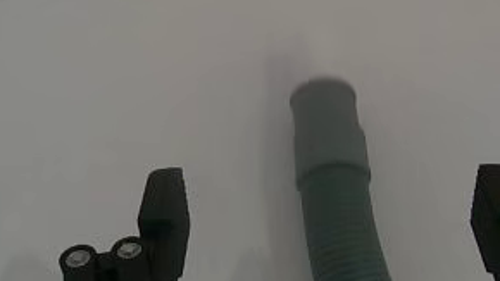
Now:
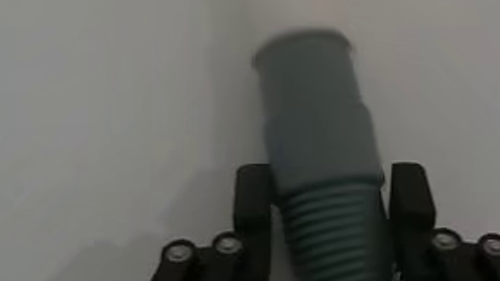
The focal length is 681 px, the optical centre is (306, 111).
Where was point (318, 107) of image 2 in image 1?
[333, 126]
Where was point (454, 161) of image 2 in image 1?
[429, 167]
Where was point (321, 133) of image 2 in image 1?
[335, 140]
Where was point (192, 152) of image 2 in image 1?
[253, 166]
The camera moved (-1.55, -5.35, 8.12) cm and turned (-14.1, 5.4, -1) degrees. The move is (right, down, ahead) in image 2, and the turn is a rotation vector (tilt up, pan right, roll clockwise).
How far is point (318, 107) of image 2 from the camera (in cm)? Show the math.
Match in image 1: (333, 126)
Lens distortion: small
Corrected for the turn = (333, 126) rotated by (14.1, -5.4, 1) degrees = (270, -44)
Shift in y = -44 - 107 = -151 px
Pixels from centre = -44 - 111 = -155 px
Depth = (focal length * move down - pixels from centre * move ahead) / shift = (681 * (-5.35) - (-155) * 8.12) / (-151) = (-3643.35 - (-1258.6)) / (-151) = -2384.75 / (-151) = 15.8 cm
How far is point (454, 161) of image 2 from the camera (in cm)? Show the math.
Match in image 1: (429, 167)
Lens distortion: small
Corrected for the turn = (429, 167) rotated by (14.1, -5.4, 1) degrees = (365, 0)
Shift in y = 0 - 161 = -161 px
Pixels from centre = 0 - 111 = -111 px
Depth = (focal length * move down - pixels from centre * move ahead) / shift = (681 * (-5.35) - (-111) * 8.12) / (-161) = (-3643.35 - (-901.32)) / (-161) = -2742.03 / (-161) = 17.0 cm
